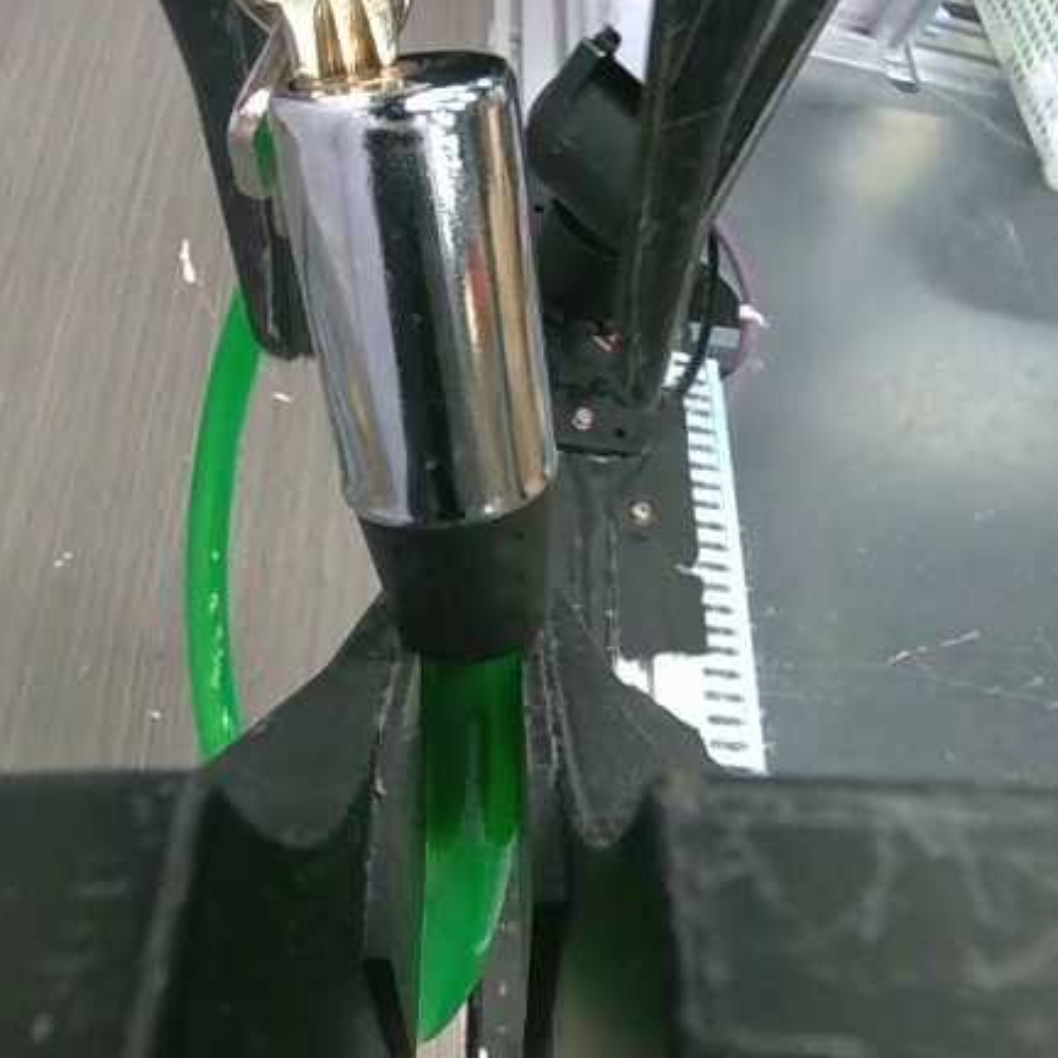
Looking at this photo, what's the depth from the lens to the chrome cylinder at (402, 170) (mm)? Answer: 84 millimetres.
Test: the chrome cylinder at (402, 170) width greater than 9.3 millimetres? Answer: Yes.
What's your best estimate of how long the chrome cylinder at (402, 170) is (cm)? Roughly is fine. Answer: 4 centimetres.
